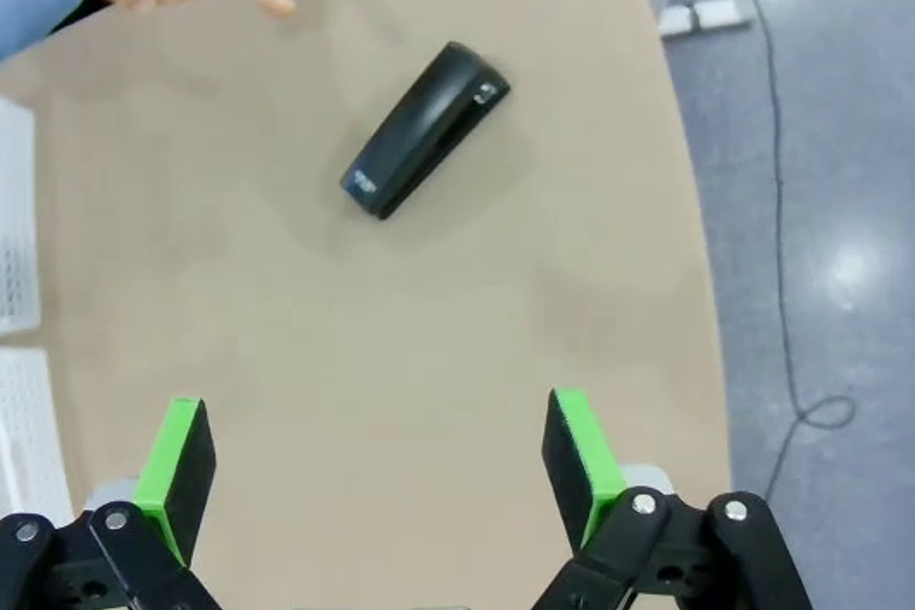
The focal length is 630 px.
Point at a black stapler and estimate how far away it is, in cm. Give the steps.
Position in the image: (459, 88)
Opposite edges: (353, 199), (485, 60)
Size in the image = √((485 − 353)² + (199 − 60)²) = 192 px
Actual size ≈ 11.2 cm
Distance = focal length × actual size / size in the image = 630 × 11.2 / 192 = 36.8 cm
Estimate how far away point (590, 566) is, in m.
0.08
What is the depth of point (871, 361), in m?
0.99
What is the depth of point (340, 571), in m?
0.40
